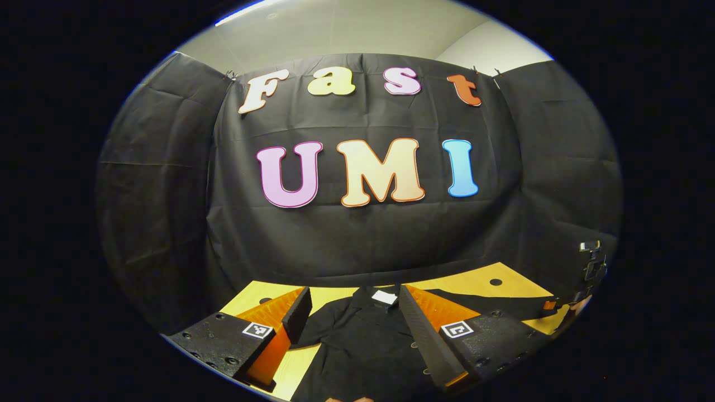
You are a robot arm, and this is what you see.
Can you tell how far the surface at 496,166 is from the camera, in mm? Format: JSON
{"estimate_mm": 645}

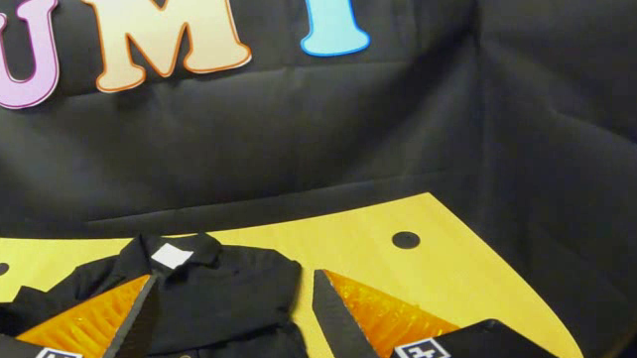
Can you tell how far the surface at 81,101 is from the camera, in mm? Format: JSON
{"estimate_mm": 581}

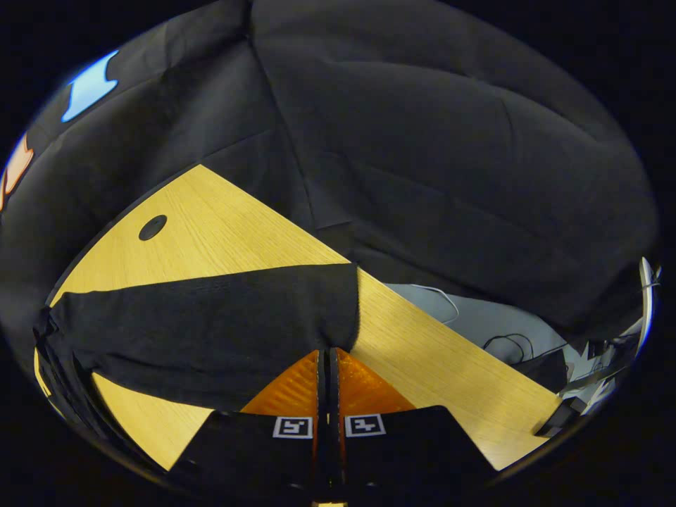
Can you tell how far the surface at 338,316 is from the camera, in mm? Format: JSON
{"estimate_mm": 164}

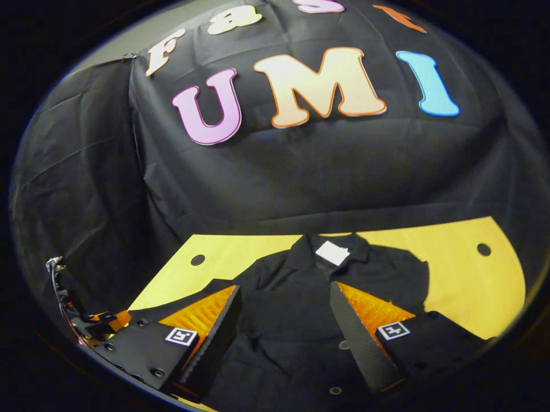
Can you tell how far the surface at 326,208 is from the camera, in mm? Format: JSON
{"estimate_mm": 665}

